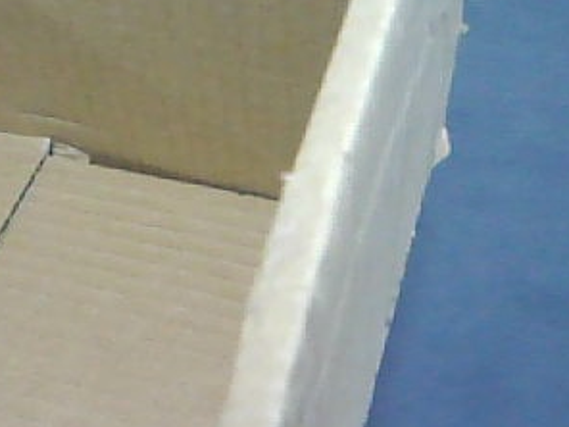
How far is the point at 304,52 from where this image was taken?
302 mm

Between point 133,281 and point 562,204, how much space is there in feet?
1.327

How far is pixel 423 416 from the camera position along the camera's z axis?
50.1cm

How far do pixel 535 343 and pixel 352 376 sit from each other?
0.421m

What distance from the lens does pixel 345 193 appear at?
0.354 feet

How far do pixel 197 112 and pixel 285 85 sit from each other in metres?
0.036

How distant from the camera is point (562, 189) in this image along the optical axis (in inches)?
26.51

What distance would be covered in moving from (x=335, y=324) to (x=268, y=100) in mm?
211

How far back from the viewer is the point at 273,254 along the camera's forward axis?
10.1 cm

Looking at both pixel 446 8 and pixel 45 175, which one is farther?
pixel 45 175

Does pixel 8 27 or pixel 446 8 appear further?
pixel 8 27

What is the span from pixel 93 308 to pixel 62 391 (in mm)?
35

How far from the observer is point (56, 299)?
0.332 meters

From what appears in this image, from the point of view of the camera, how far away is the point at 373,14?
0.120 metres

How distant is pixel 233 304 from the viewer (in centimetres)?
35.4

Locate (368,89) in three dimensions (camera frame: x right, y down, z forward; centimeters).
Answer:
(1.0, -1.4, 11.3)

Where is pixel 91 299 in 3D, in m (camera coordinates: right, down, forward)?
(-0.069, 0.030, 0.332)

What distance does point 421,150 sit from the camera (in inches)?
9.64

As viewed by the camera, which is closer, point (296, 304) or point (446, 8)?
point (296, 304)

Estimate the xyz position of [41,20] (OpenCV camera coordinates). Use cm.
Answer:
(-8.2, -6.6, 32.1)

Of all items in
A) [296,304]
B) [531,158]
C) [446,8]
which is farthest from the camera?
[531,158]

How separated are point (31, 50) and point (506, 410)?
348mm

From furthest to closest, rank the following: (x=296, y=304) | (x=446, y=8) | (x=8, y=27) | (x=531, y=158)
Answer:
(x=531, y=158)
(x=8, y=27)
(x=446, y=8)
(x=296, y=304)
